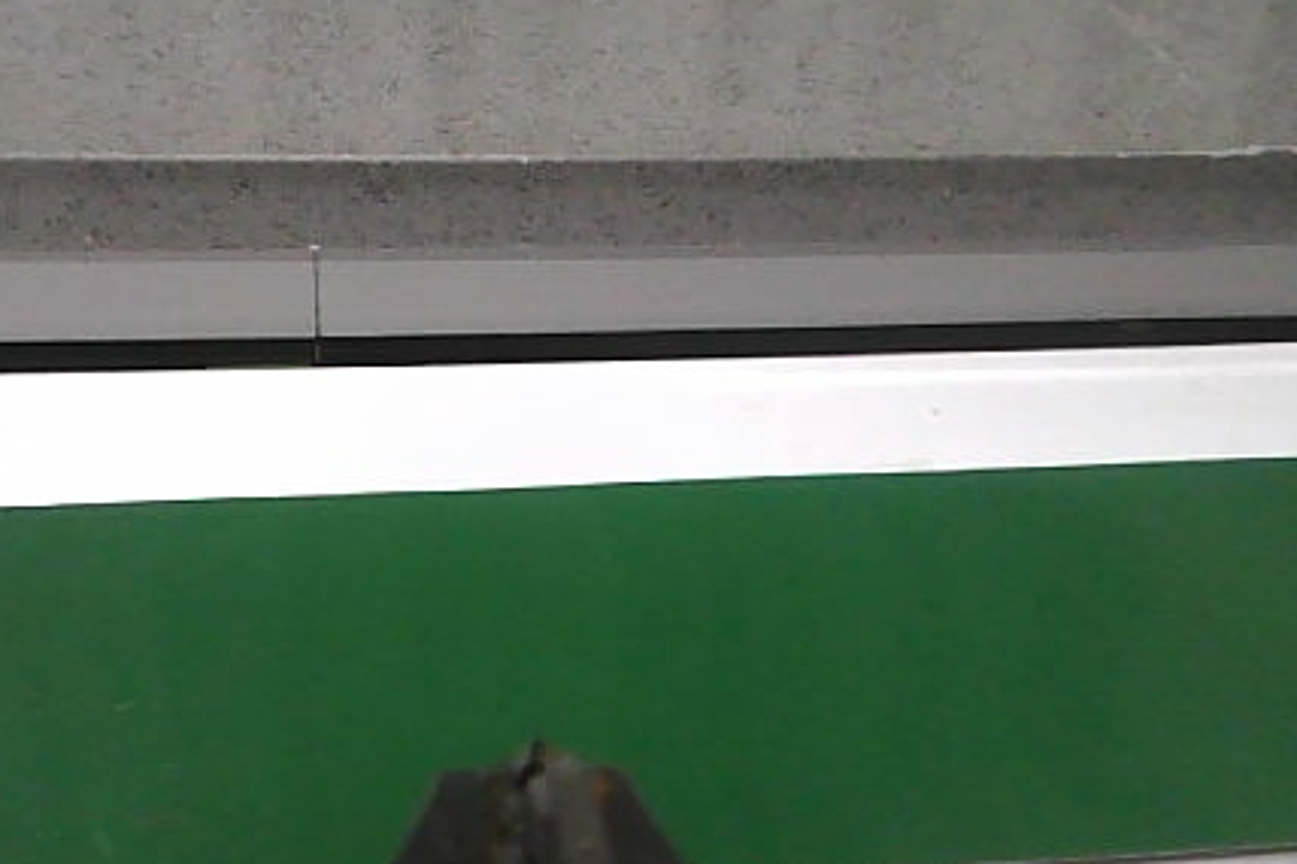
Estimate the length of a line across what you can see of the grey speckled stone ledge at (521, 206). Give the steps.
True size ≈ 3.4 cm
Edges: (521, 161), (521, 246)
Size in the image = 246 − 161 = 85 px
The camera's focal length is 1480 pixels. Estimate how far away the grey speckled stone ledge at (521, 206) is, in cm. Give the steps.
Depth = focal length × true size / size in the image = 1480 × 3.4 / 85 = 59.2 cm
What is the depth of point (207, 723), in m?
0.377
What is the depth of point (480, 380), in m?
0.613
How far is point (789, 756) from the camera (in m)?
0.377
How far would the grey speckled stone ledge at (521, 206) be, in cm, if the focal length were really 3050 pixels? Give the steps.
Depth = focal length × true size / size in the image = 3050 × 3.4 / 85 = 122.0 cm
